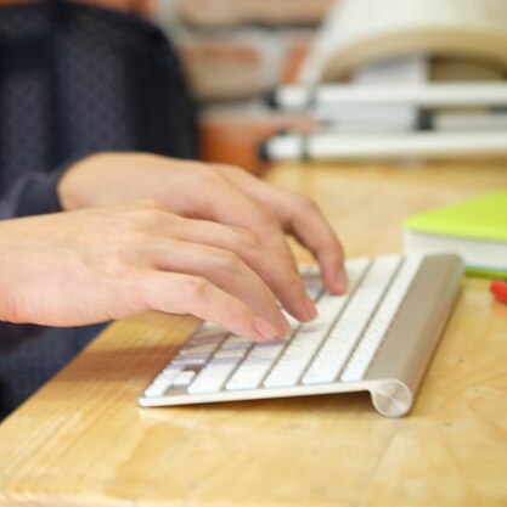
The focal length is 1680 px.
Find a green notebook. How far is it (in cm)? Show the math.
Pixel: (465, 232)
Opposite edges: (404, 229), (506, 236)
Span in pixels = sqrt((506 - 404)**2 + (236 - 229)**2) = 102 px
Actual span ~ 6.4 cm
Distance from the camera = focal length * actual span / span in pixels = 1680 * 6.4 / 102 = 105.4 cm
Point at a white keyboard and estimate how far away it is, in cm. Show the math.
Pixel: (327, 343)
Opposite edges: (140, 401), (454, 299)
Span in pixels = sqrt((454 - 140)**2 + (401 - 299)**2) = 330 px
Actual span ~ 17.1 cm
Distance from the camera = focal length * actual span / span in pixels = 1680 * 17.1 / 330 = 87.1 cm
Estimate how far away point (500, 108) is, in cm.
141.1
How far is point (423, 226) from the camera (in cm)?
105.4
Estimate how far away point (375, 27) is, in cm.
140.6
